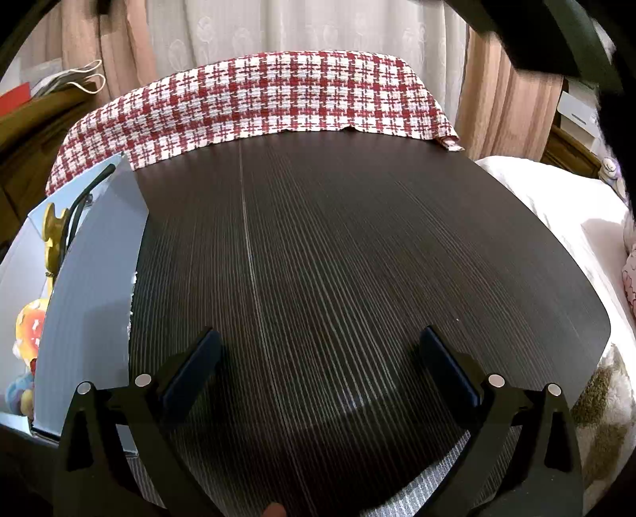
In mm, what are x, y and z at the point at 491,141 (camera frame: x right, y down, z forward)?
(862, -597, 871)

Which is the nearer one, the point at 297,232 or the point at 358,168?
the point at 297,232

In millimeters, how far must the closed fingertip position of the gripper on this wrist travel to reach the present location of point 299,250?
51

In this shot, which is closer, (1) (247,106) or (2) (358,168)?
(2) (358,168)

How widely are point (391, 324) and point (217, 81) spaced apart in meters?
0.336

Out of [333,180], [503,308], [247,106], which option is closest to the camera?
[503,308]

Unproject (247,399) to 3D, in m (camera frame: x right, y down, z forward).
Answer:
(-0.032, 0.063, 0.096)

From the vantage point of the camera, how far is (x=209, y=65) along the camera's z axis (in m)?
0.219

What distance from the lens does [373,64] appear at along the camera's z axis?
0.265 m

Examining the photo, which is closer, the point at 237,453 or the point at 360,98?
the point at 237,453

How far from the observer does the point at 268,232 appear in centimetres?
16.8

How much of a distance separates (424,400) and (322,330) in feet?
0.204

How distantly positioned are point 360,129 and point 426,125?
9.7 cm

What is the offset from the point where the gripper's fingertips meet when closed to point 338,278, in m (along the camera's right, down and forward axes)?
(0.013, -0.026, 0.011)

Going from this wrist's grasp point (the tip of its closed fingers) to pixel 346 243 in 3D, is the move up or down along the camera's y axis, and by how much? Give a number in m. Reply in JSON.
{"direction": "up", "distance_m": 0.047}

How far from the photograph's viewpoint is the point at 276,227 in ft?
0.559

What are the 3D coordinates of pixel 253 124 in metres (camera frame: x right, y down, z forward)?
(-0.092, -0.198, 0.304)

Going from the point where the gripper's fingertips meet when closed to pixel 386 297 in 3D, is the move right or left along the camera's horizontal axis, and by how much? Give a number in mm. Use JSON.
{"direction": "right", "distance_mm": 39}

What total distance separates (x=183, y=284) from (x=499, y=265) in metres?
0.223

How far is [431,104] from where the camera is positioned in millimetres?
269

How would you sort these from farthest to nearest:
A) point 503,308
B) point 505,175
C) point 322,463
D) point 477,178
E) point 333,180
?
point 505,175 → point 477,178 → point 333,180 → point 503,308 → point 322,463

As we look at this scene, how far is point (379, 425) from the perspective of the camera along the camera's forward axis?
0.088 metres

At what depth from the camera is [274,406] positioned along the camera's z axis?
9.5 centimetres

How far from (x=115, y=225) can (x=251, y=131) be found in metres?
0.251

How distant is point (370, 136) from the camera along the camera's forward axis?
29.4 centimetres

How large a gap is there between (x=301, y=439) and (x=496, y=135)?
4.617 feet

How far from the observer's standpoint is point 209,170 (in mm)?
240
